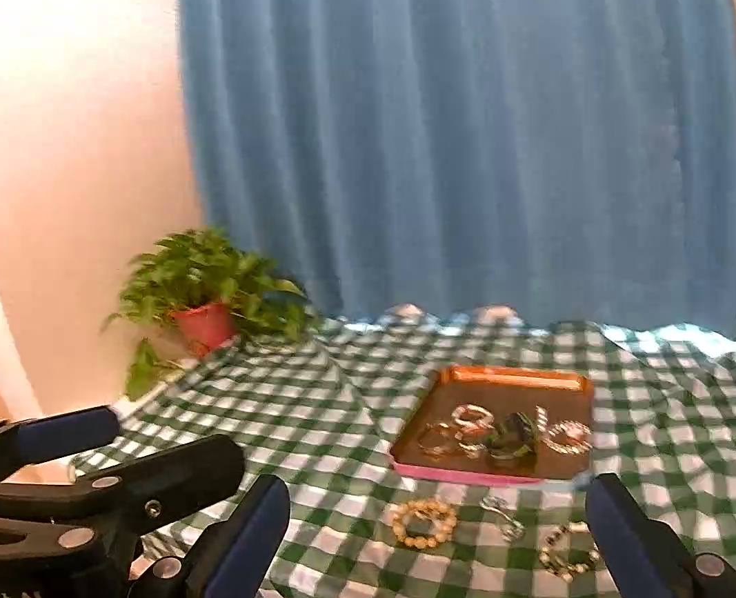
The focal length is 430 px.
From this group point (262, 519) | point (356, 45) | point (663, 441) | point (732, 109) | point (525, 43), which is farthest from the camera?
point (356, 45)

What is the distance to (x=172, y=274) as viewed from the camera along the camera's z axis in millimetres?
793

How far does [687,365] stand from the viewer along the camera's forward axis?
552mm

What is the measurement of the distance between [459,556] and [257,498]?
12.72 inches

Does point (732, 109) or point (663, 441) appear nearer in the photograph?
point (663, 441)

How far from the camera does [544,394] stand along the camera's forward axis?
0.57 metres

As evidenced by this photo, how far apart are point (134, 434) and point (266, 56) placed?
80.6cm

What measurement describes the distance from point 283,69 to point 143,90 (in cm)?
39.1

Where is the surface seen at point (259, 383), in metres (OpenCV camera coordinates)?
(-0.210, 0.154, 0.781)

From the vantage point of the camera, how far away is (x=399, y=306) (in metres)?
0.97

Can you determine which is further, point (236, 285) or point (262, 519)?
point (236, 285)

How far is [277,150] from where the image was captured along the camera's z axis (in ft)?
3.08

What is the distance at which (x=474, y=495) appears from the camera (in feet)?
1.35

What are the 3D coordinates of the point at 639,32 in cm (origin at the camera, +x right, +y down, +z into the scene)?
(41.2, -47.0, 49.2)

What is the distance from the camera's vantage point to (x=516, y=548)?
0.33 m

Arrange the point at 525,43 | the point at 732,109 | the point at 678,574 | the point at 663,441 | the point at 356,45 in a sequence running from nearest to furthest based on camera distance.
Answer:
the point at 678,574 → the point at 663,441 → the point at 732,109 → the point at 525,43 → the point at 356,45

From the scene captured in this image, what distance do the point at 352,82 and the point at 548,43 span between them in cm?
39.4

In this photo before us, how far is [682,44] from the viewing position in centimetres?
47.8

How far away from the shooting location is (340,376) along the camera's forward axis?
0.73 m

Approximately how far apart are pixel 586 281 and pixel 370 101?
563 mm

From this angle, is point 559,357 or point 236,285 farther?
point 236,285

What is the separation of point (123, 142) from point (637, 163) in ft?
3.53

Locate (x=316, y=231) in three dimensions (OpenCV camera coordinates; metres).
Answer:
(-0.117, -0.152, 0.937)
